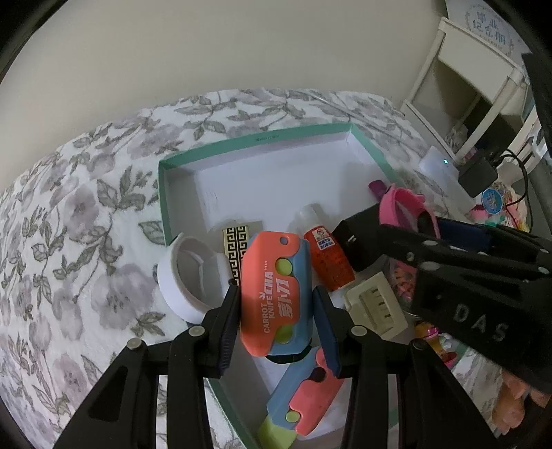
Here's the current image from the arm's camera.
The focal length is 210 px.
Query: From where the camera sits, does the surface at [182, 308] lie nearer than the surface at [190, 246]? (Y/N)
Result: Y.
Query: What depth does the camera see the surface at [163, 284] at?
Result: ~0.115 metres.
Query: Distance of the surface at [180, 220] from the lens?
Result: ~0.182 metres.
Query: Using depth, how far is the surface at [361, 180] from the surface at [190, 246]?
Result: ~0.194 metres.
